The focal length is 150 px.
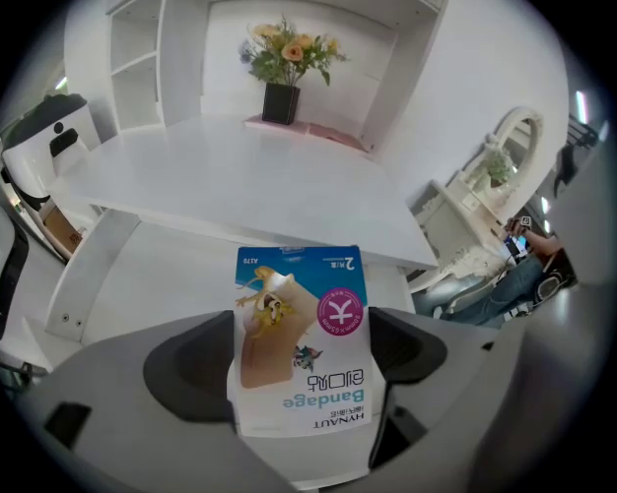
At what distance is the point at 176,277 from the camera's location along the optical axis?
19.9 centimetres

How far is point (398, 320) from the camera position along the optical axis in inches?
2.65

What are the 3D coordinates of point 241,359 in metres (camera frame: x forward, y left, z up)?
(0.076, 0.041, -0.072)

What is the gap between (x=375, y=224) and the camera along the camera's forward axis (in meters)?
0.213

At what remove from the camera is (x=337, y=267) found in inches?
3.93

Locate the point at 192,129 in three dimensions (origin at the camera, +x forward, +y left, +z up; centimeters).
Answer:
(28.7, 33.1, 33.6)

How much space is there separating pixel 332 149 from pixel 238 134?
0.256 meters

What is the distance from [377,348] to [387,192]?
315 mm

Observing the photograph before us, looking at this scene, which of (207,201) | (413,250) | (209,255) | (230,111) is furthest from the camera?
(230,111)

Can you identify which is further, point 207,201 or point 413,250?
point 413,250

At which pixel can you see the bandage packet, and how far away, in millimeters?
(301,338), 83 millimeters

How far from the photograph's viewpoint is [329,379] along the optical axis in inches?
2.97

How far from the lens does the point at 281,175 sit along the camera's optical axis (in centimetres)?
22.5

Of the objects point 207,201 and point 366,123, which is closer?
point 207,201

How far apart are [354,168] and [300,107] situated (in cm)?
39.8

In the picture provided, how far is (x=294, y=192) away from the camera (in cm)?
20.7

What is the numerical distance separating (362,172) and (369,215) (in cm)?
16.0

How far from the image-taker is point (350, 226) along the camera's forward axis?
7.68 inches
